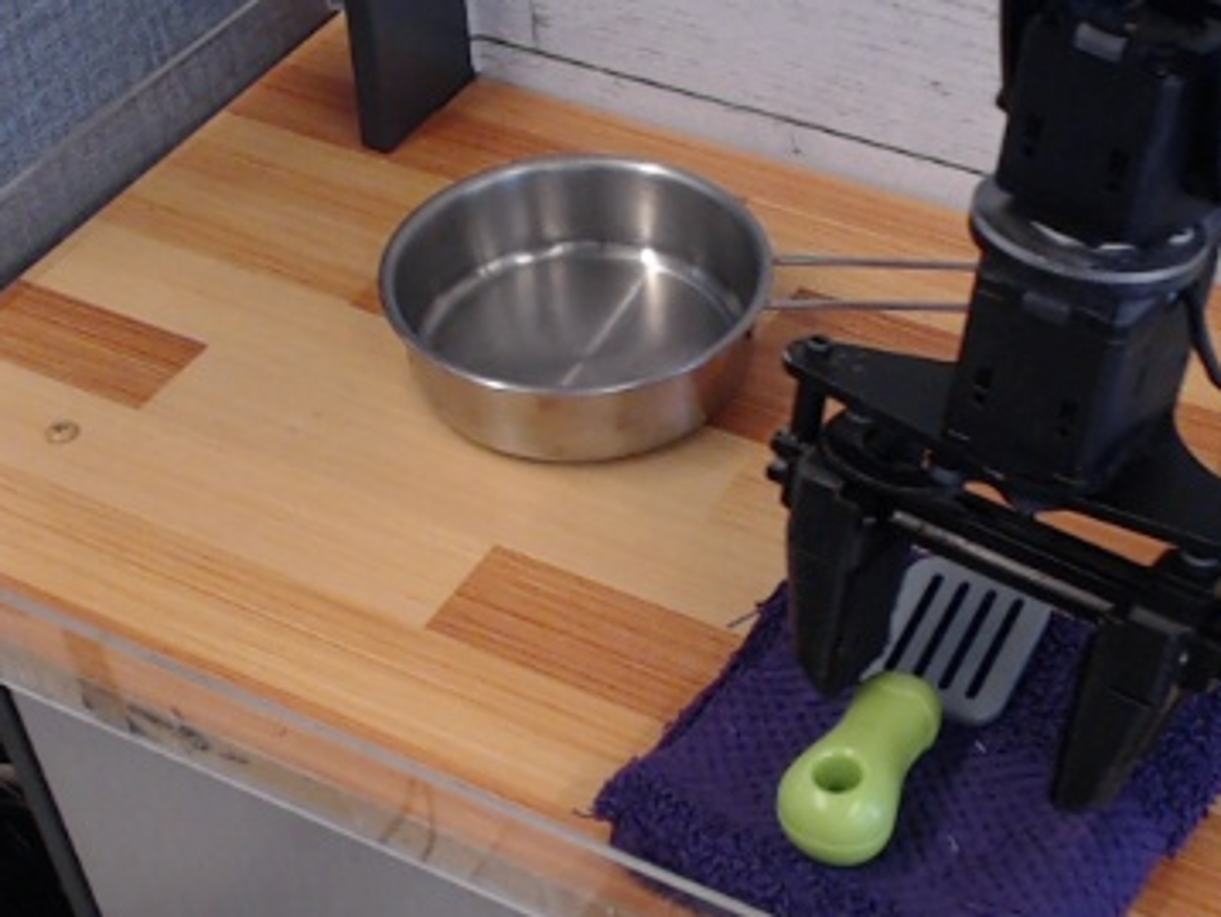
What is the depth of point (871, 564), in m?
0.40
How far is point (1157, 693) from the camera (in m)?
0.36
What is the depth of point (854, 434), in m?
0.39
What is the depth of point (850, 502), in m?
0.38
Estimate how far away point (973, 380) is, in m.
0.36
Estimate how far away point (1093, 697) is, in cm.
37.1
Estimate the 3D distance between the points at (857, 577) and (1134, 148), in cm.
10.7
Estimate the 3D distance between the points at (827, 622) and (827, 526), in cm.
2.1
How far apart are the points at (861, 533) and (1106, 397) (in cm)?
6.0
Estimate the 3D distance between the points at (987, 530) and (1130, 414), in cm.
3.4
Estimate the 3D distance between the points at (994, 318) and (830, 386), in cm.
4.1
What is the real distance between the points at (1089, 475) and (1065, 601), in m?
0.03
